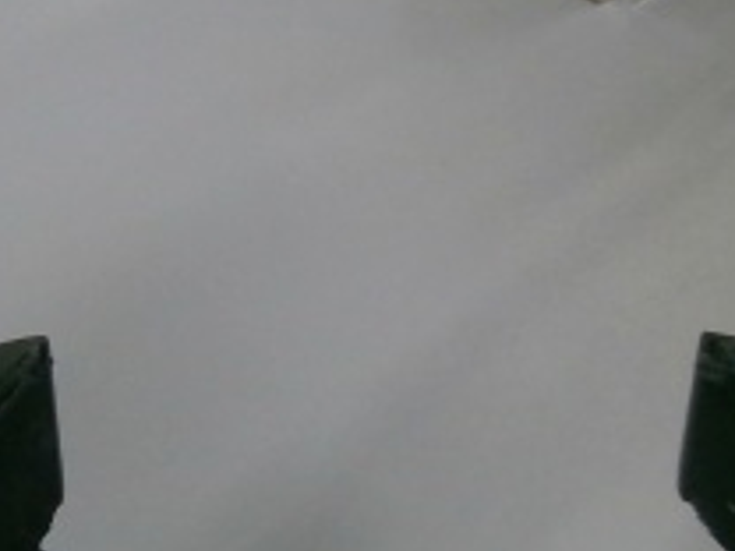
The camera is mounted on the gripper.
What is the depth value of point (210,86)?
0.241 metres.

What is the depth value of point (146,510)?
0.155 metres.

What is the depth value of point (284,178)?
0.218 metres.

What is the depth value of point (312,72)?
0.247 metres.

